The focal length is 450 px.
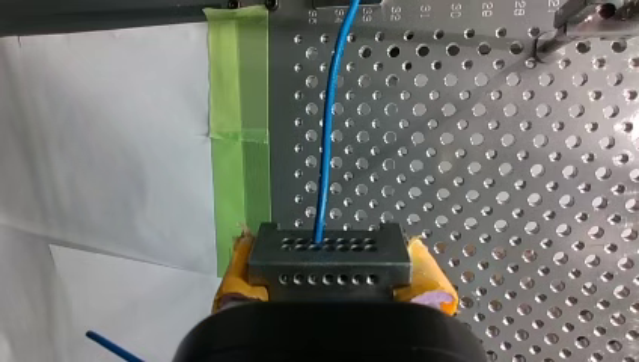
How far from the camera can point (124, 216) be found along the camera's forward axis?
0.41 m

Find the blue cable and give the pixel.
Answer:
(327, 136)

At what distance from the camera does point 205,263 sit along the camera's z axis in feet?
1.29

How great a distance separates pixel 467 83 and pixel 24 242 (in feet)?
1.47

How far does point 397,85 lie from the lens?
32.3 cm

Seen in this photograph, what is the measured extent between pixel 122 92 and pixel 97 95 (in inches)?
1.05

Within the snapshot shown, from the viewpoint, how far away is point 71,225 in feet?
1.44

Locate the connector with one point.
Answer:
(329, 252)

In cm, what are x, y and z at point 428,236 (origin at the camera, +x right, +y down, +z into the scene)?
(8.0, 3.2, 34.0)

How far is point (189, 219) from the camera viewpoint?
389 mm

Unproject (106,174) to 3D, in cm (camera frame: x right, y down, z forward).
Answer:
(-19.3, -1.8, 40.9)

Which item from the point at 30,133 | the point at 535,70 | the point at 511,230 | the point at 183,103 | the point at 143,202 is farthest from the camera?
the point at 30,133

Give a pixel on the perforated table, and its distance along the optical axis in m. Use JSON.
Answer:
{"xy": [483, 166], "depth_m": 0.318}

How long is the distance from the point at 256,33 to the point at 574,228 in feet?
0.87

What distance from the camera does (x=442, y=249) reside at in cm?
33.9

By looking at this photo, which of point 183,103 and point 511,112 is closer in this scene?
point 511,112

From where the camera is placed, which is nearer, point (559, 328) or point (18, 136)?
point (559, 328)

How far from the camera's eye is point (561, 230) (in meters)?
0.32

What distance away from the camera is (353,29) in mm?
324

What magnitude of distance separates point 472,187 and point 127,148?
28.8 centimetres
